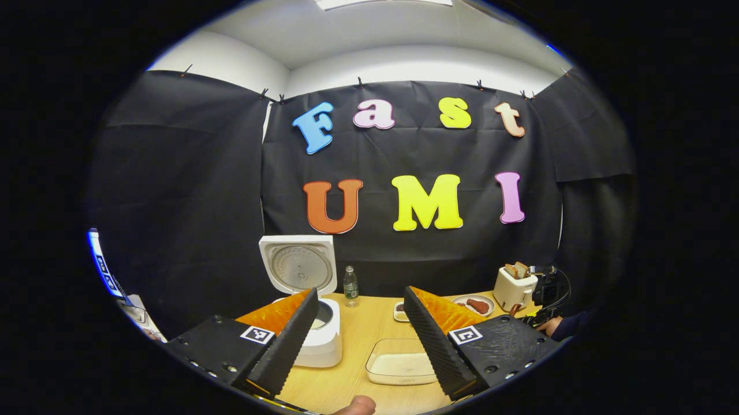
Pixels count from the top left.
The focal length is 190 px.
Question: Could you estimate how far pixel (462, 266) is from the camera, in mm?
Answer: It's 750 mm away.

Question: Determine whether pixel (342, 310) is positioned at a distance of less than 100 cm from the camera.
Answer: yes

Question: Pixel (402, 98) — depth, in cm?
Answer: 79.5 cm, roughly.

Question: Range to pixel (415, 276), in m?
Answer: It's roughly 0.781 m from the lens.

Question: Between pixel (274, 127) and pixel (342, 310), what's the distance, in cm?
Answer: They're about 114.6 cm apart.

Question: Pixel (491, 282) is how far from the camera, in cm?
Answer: Its depth is about 72.2 cm.

